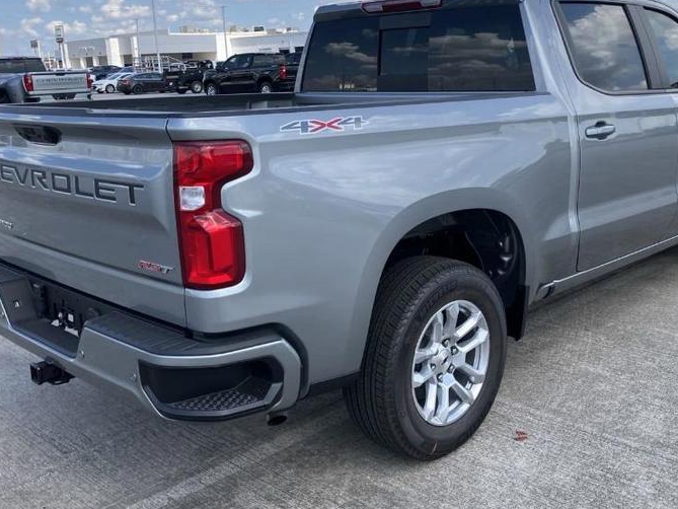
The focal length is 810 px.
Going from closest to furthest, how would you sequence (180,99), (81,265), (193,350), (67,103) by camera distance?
1. (193,350)
2. (81,265)
3. (67,103)
4. (180,99)

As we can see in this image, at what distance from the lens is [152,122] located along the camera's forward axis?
255 cm

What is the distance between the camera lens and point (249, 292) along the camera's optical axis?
259cm

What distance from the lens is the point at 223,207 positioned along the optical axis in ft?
8.23

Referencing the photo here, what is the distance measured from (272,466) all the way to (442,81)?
81.2 inches

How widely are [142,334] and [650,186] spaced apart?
289 centimetres

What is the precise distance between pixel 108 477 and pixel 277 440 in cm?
70

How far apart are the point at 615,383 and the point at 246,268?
220 centimetres

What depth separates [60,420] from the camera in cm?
391

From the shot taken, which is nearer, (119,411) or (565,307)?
(119,411)

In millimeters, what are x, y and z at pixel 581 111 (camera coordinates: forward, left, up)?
(3773, -1149, 680)

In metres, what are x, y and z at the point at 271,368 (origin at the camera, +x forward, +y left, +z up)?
(2.71, 0.22, -0.37)

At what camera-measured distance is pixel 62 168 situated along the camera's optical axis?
9.76ft

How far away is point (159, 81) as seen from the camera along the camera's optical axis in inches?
1796

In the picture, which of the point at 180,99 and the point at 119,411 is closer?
the point at 119,411

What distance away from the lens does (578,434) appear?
3453mm

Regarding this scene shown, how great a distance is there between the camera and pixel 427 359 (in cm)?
321

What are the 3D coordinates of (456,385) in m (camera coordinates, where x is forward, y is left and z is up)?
(3.33, -0.48, -0.54)

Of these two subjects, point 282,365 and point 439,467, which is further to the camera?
point 439,467

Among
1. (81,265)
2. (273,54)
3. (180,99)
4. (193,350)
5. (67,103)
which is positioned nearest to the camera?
(193,350)

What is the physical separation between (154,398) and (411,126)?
1.32 m

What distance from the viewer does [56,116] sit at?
3062mm

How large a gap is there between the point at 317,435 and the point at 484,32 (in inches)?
81.3
